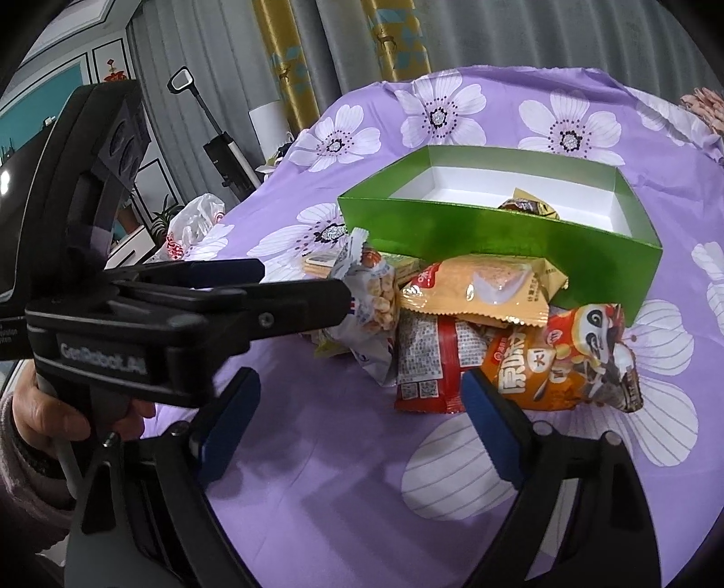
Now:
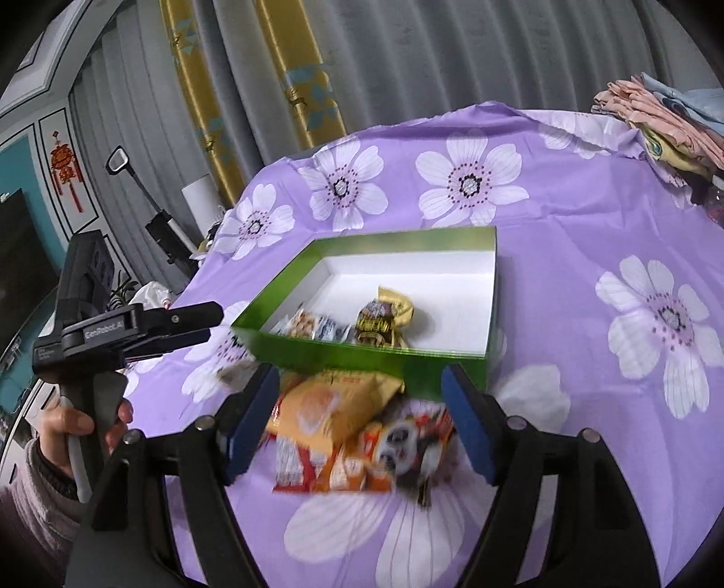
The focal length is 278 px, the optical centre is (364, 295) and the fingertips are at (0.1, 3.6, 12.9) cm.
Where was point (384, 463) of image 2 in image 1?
[591, 347]
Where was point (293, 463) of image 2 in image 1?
[428, 366]
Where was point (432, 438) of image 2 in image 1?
[615, 334]
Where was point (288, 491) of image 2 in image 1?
[416, 408]
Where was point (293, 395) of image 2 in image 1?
[453, 263]
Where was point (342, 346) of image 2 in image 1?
[502, 214]
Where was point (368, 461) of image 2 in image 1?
[562, 349]
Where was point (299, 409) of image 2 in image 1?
[475, 273]
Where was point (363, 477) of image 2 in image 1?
[546, 378]
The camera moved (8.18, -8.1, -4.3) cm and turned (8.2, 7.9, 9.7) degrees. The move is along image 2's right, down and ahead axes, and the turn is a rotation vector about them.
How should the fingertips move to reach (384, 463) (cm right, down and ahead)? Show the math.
In image 1: (591, 347)
Lens distortion: too large to triangulate
Depth: about 14.8 cm
Right of the camera: about 1.3 cm
Down from the camera: about 10.3 cm
Offset = (right, down, depth) - fingertips = (1.3, 10.3, 14.8) - (0.1, 3.6, 12.9) = (1.2, 6.7, 1.9) cm
Would the fingertips close on that exact spot? no
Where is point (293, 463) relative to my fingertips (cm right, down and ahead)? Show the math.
In image 1: (428, 366)
Lens distortion: too large to triangulate
Depth: about 19.2 cm
Right of the camera: about -5.8 cm
Down from the camera: about 13.7 cm
Offset = (right, down, depth) - fingertips = (-5.8, 13.7, 19.2) - (0.1, 3.6, 12.9) = (-5.9, 10.1, 6.3) cm
Would the fingertips close on that exact spot? no
